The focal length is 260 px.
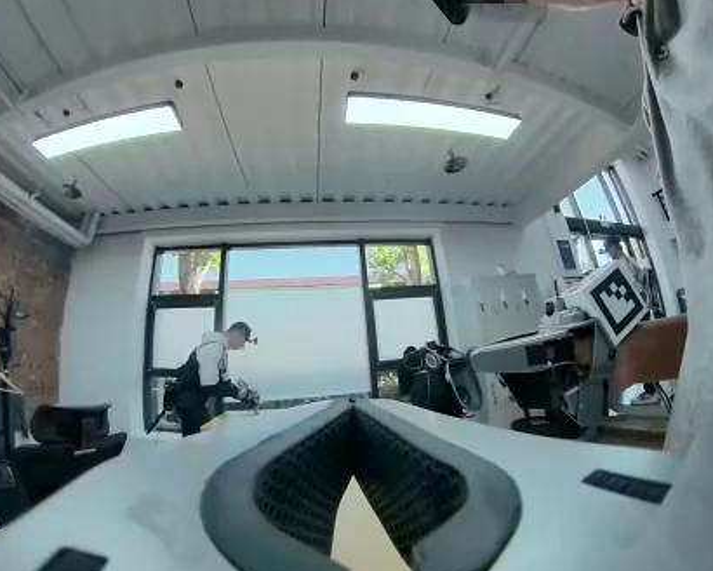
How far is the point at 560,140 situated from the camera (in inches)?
78.67

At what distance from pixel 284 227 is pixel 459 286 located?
7.146ft

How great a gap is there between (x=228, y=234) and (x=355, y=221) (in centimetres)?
147.5

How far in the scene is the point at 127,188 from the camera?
2112mm

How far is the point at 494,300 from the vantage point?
2.540 m

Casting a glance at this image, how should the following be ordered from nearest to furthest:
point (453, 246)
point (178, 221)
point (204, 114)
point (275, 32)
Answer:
point (275, 32) → point (204, 114) → point (178, 221) → point (453, 246)

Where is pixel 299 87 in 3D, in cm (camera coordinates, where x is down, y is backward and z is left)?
(-132.5, -147.5, 37.3)

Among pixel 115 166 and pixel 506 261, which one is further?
pixel 506 261

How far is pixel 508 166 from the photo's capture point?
7.981ft

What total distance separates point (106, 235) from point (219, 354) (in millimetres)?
2400

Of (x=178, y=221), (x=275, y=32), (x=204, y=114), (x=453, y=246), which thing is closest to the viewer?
(x=275, y=32)

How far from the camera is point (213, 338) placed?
199.1 cm

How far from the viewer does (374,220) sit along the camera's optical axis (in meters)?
2.989

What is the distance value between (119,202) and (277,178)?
1.951m

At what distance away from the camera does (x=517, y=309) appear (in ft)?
8.371

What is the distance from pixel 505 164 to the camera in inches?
94.95

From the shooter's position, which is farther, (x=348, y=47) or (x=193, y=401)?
(x=193, y=401)

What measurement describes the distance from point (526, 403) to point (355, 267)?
3.000 m

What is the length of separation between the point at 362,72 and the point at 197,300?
283.8 centimetres

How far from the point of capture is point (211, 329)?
2.761m

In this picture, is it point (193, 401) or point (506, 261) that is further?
point (506, 261)

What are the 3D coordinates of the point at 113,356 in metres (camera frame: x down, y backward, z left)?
(0.812, -2.217, 2.647)

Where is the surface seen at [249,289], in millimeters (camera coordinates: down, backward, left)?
(59, -2968, 1263)
